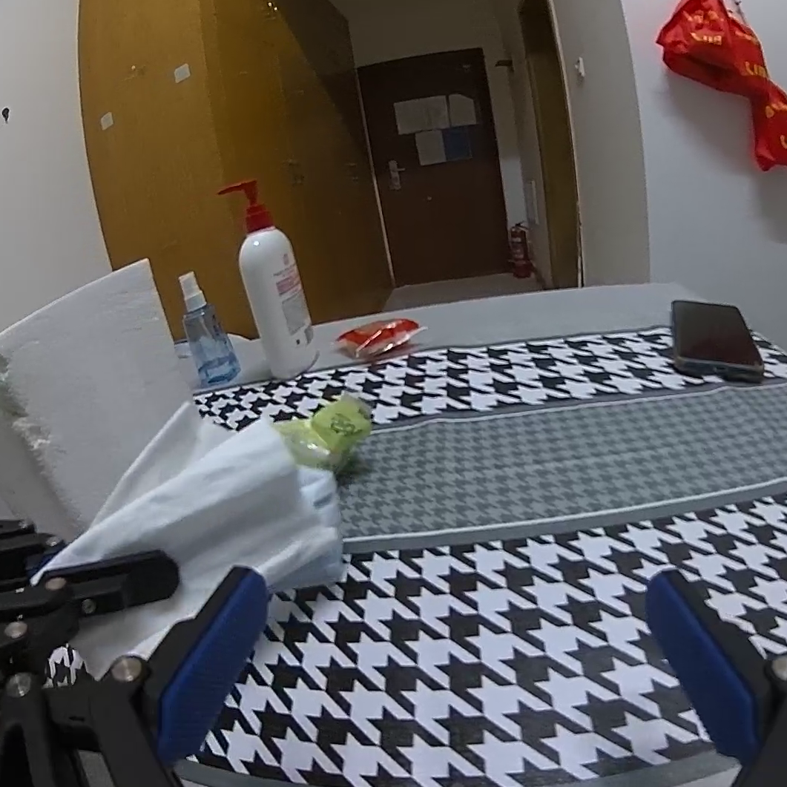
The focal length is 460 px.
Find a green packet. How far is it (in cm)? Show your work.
Position in the image: (328, 429)
Edges: (317, 409), (343, 467)
Span in pixels = √((343 − 317)² + (467 − 409)²) = 64 px
Actual span ≈ 3.6 cm
Distance = focal length × actual span ÷ span in pixels = 460 × 3.6 ÷ 64 = 25.9 cm
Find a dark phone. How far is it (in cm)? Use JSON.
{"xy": [714, 340], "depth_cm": 33.7}
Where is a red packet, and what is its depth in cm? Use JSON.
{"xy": [380, 337], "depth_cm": 41.7}
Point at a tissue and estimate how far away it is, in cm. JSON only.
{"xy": [217, 500], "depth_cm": 14.6}
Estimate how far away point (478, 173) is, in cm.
329.6
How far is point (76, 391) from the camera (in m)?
0.22
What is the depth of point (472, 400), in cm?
33.0
